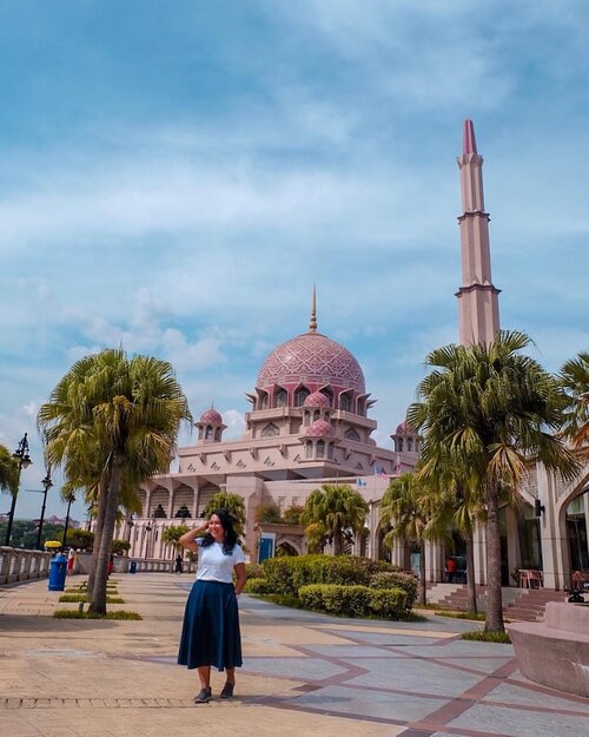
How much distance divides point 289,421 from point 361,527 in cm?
4397

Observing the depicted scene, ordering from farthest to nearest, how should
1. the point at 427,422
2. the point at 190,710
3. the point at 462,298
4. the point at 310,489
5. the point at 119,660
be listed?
the point at 310,489 > the point at 462,298 > the point at 427,422 > the point at 119,660 > the point at 190,710

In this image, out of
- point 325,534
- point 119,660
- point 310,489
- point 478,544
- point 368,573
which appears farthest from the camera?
point 310,489

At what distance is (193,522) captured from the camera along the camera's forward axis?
64.9m

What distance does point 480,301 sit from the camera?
40.7 m

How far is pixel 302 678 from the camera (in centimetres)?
715

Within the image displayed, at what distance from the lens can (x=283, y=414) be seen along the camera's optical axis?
252 ft

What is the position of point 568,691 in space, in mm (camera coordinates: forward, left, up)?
(7160, -2965, -3494)

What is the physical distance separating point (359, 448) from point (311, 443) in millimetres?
8167

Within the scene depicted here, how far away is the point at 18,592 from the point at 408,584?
1148 centimetres

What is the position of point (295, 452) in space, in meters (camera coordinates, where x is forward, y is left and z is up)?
(72.50, -0.06, -9.17)

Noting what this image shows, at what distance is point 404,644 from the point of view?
11.8 meters

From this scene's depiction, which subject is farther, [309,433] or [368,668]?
[309,433]

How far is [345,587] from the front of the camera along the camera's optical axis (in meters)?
18.6

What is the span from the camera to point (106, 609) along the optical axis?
1506 centimetres

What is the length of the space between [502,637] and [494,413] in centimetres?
443

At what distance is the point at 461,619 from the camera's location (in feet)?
65.5

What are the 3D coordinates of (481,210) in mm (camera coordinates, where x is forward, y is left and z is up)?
(43000, -12138, 10262)

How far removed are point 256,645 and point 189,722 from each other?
5522mm

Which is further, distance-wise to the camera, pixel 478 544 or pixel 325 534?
pixel 325 534

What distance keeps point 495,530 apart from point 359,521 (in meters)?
19.8

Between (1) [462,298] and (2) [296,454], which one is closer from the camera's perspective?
(1) [462,298]

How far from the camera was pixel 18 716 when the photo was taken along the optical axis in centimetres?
473
